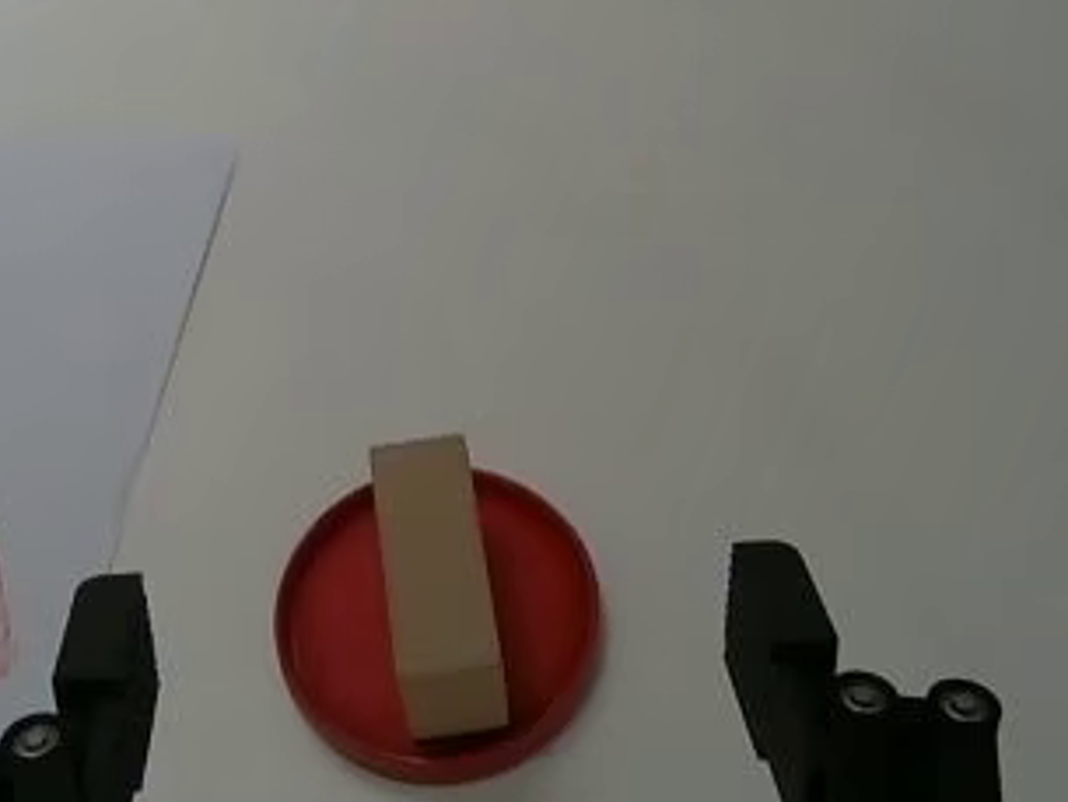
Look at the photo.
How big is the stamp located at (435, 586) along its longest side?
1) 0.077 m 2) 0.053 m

2

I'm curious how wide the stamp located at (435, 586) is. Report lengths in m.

0.017 m

